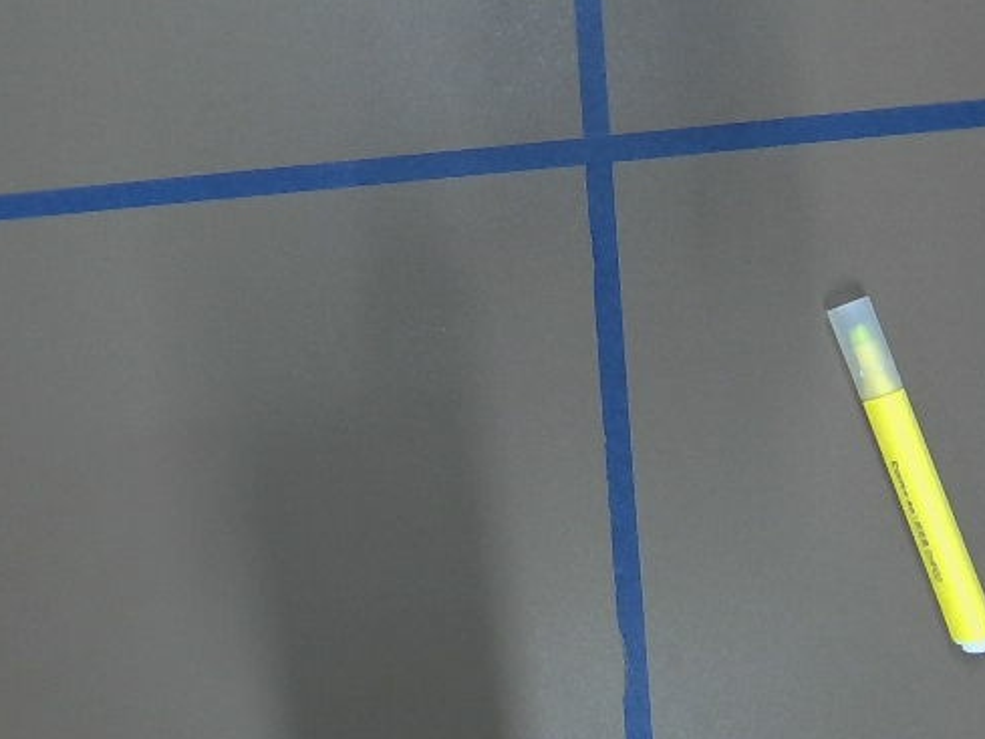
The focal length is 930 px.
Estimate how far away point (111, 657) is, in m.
0.37
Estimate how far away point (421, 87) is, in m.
0.35
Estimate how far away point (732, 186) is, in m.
0.35
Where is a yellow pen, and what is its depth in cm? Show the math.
Location: (965, 611)
Endpoints: (846, 302), (982, 651)
Span in the image = √((982 - 846)² + (651 - 302)²) = 375 px
Physical span ≈ 13.4 cm
Distance from the camera = focal length × physical span / span in the image = 930 × 13.4 / 375 = 33.2 cm
